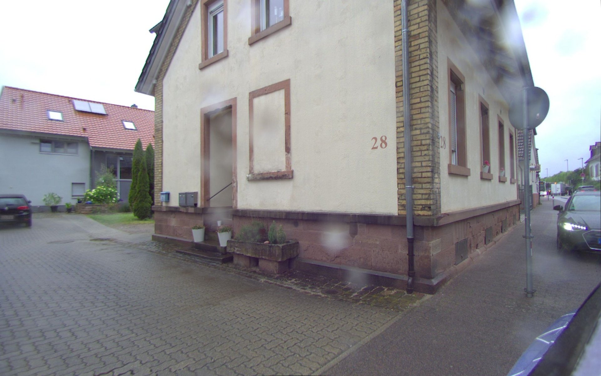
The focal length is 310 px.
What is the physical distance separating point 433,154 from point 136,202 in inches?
648

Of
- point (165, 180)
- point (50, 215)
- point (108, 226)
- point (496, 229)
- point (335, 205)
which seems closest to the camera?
point (335, 205)

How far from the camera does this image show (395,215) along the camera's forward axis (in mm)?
4980

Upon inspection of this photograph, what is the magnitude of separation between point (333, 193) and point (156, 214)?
724 centimetres

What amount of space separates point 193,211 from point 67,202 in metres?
17.7

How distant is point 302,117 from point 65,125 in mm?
26267

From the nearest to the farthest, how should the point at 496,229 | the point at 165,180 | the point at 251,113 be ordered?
the point at 251,113
the point at 496,229
the point at 165,180

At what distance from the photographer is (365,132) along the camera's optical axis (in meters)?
5.47

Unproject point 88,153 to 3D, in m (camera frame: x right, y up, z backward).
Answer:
(-16.98, 2.47, -25.39)

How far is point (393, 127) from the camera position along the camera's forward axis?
513 cm

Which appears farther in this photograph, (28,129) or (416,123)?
(28,129)

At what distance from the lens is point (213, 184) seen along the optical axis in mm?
8996

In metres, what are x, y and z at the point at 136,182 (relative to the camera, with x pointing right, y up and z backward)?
(-8.91, 0.09, -17.30)

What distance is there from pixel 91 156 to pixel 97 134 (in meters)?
1.81

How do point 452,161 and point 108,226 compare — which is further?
point 108,226

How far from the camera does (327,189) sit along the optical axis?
5.96 metres

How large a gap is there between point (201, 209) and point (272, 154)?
3.01m

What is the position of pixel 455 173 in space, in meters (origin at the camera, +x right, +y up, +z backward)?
(2.97, 0.20, -5.80)

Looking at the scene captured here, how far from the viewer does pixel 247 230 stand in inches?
261

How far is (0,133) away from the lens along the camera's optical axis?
21.8 m

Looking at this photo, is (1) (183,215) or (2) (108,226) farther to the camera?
(2) (108,226)

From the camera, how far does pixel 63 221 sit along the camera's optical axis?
16265mm

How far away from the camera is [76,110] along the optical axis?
2723 centimetres
